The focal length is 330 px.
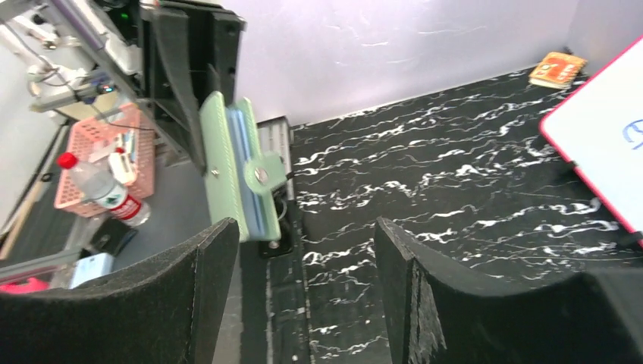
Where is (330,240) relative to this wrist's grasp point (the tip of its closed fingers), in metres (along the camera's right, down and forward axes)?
(0.025, 0.090, 0.494)

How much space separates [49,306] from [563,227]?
68.1cm

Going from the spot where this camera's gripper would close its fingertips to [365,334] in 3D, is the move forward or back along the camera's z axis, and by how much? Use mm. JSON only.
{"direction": "forward", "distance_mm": 376}

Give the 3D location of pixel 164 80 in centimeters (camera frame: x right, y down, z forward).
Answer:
(-12.8, -8.5, 26.4)

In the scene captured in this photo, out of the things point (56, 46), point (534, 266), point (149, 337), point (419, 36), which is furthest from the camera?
point (56, 46)

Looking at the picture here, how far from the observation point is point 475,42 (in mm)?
786

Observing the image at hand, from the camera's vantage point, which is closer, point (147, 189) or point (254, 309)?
point (254, 309)

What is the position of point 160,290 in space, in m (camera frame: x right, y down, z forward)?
(-0.038, 0.024, 0.076)

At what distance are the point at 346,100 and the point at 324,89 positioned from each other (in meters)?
0.07

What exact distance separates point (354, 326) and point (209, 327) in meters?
0.47

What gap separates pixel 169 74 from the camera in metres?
0.24

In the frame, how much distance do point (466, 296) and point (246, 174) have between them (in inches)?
6.88

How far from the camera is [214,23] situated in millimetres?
251

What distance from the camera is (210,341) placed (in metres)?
0.11

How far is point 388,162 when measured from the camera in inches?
28.59

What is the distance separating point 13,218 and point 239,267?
2363mm

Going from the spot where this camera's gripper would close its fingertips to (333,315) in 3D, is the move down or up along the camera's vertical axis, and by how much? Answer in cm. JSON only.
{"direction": "down", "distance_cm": 20.3}

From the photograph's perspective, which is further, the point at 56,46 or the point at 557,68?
the point at 56,46

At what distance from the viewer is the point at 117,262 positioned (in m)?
0.74

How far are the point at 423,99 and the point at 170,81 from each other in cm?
69.6

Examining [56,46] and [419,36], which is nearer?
[419,36]

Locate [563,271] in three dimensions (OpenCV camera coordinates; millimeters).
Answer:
(382, 137, 514)

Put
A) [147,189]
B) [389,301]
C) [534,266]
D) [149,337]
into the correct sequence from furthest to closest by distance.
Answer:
[147,189] > [534,266] > [389,301] > [149,337]

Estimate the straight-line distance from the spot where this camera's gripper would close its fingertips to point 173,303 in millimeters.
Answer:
74

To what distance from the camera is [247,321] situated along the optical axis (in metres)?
0.58

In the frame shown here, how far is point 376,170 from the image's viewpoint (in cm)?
72.3

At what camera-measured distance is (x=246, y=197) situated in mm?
222
